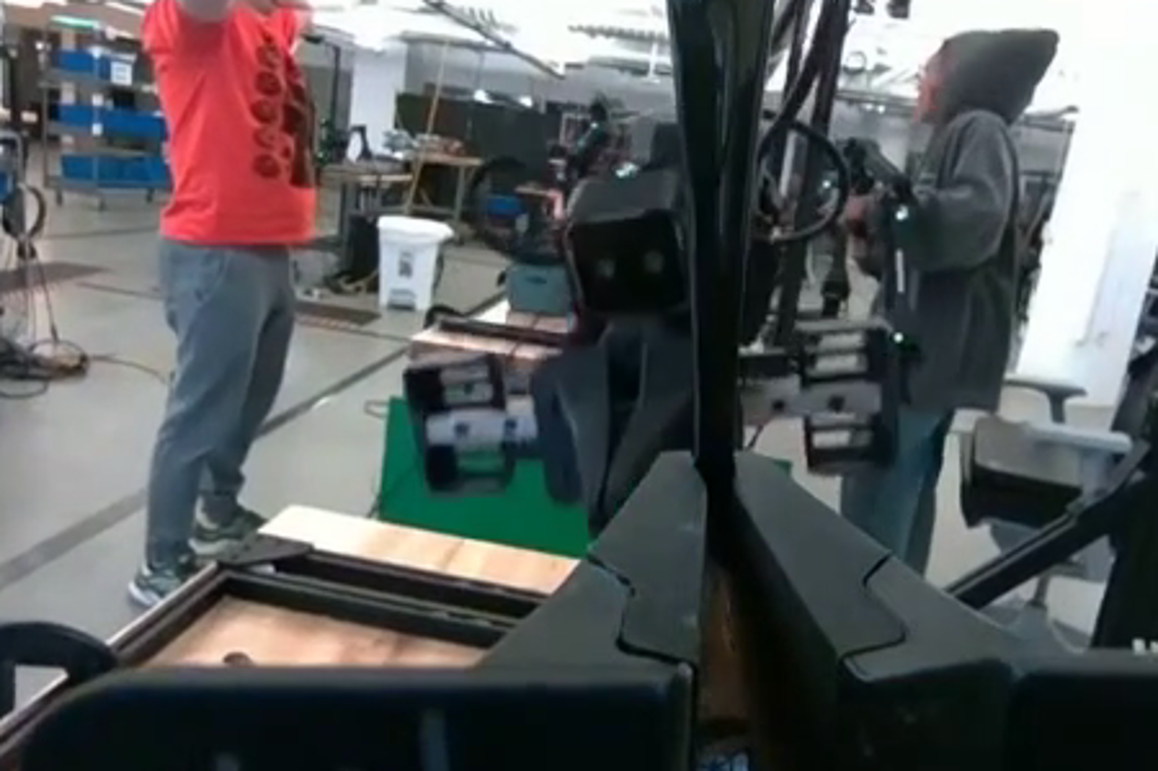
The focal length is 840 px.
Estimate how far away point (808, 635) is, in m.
0.07
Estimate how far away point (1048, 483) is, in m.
2.10
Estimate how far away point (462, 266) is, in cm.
555.1
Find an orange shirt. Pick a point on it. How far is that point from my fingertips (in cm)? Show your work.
Where the fingertips would meet: at (712, 495), depth: about 11.0 cm
Orange shirt: at (230, 83), depth: about 210.0 cm
Forward = object depth - fingertip depth = 210.0 - 11.0 = 199.0 cm
Right of the fingertips: about -103.2 cm
Down from the fingertips: about -69.3 cm
Distance = sqrt(forward^2 + right^2 + down^2) = sqrt(199.0^2 + (-103.2)^2 + (-69.3)^2) = 234.6 cm
